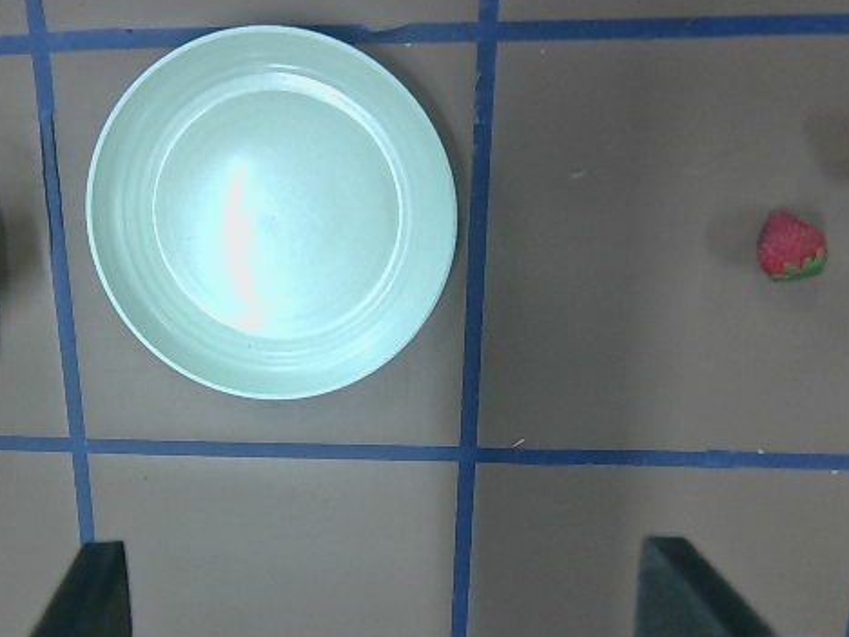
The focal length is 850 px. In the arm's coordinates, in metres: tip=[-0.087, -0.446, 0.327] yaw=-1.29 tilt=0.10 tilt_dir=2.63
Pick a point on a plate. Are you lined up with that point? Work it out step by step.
Plate: at (273, 189)
Going straight down, the gripper lands at: (397, 260)
Offset right in the picture ≈ -0.068 m
Offset up in the picture ≈ 0.038 m
Picture right, in the arm's axes = (cos(yaw), sin(yaw)) = (cos(-1.29), sin(-1.29)) = (0.277, -0.961)
Picture up, in the arm's axes = (-sin(yaw), cos(yaw)) = (0.961, 0.277)
Move = offset right * picture right + offset up * picture up = -0.068 * (0.277, -0.961) + 0.038 * (0.961, 0.277) = (0.018, 0.076) m
New position = tip + move = (-0.087, -0.446) + (0.018, 0.076) = (-0.069, -0.370) m
Distance to move = sqrt(0.018^2 + 0.076^2) = 0.078 m
Lined up (within 0.02 m)? 0.078 >= 0.02, so no
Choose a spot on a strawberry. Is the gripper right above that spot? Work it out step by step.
Strawberry: at (791, 247)
Going straight down, the gripper lands at: (397, 260)
Offset right in the picture ≈ 0.199 m
Offset up in the picture ≈ 0.009 m
Picture right, in the arm's axes = (cos(yaw), sin(yaw)) = (cos(-1.29), sin(-1.29)) = (0.277, -0.961)
Picture up, in the arm's axes = (-sin(yaw), cos(yaw)) = (0.961, 0.277)
Move = offset right * picture right + offset up * picture up = 0.199 * (0.277, -0.961) + 0.009 * (0.961, 0.277) = (0.064, -0.189) m
New position = tip + move = (-0.087, -0.446) + (0.064, -0.189) = (-0.023, -0.635) m
Distance to move = sqrt(0.064^2 + (-0.189)^2) = 0.200 m
Lined up (within 0.02 m)? 0.200 >= 0.02, so no
